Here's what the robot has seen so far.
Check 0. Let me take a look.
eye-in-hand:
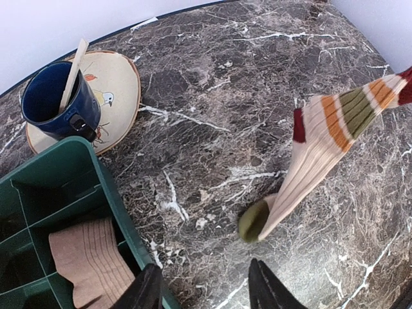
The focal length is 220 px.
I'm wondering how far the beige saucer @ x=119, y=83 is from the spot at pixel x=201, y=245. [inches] About 10.1 in
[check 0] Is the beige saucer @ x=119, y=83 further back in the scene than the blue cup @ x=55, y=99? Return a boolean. True
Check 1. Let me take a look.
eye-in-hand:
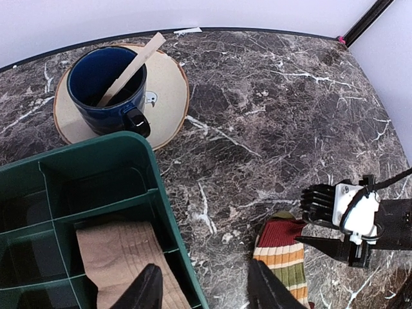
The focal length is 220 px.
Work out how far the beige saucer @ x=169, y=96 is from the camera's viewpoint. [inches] About 12.3 in
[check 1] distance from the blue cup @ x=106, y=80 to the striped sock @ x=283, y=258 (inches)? About 13.3 in
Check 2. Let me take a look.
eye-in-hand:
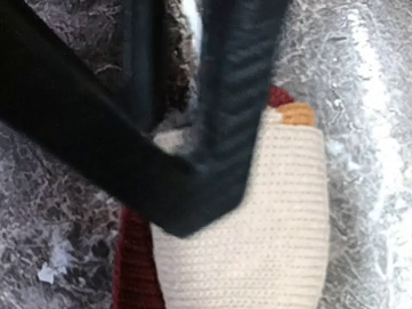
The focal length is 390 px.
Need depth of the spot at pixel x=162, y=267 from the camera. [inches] About 3.2 in
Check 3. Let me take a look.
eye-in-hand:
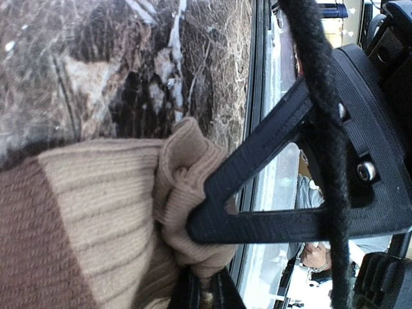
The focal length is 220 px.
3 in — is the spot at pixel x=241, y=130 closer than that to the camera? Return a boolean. False
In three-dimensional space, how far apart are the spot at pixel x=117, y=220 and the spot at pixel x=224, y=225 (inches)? About 1.4 in
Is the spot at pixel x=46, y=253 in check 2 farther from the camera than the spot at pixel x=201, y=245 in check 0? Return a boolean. False
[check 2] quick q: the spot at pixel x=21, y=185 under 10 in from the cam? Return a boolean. True
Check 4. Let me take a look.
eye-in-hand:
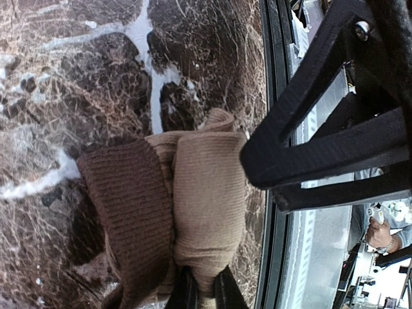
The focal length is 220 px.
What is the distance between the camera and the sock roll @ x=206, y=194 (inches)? About 3.0 in
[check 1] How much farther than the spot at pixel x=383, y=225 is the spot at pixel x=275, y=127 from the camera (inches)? About 8.0 in
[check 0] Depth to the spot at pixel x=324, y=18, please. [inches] About 17.0 in
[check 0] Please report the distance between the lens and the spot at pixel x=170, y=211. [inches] About 10.7 in
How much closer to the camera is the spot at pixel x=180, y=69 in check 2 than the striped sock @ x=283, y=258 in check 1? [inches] 6.0 in
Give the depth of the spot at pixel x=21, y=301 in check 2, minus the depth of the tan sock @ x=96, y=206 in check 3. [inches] 2.9 in
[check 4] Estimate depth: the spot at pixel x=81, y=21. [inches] About 2.7 in
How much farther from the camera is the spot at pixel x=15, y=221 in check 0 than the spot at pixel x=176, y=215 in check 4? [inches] 6.5 in
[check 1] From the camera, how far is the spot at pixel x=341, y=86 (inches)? About 18.0 in
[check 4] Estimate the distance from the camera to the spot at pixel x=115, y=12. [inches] About 3.1 in
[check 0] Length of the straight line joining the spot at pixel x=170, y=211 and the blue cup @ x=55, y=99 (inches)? About 8.8 in
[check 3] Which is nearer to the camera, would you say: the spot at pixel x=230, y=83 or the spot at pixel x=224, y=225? The spot at pixel x=224, y=225
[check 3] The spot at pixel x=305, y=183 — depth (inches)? About 36.5 in
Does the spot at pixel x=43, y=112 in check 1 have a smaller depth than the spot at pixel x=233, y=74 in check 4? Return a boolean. False
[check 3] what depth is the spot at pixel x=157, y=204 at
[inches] About 2.7 in
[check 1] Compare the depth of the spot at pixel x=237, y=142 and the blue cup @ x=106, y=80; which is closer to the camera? The blue cup @ x=106, y=80
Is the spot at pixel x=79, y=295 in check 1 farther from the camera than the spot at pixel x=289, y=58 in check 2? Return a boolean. True
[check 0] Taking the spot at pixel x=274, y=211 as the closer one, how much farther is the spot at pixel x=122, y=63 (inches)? About 3.0 in
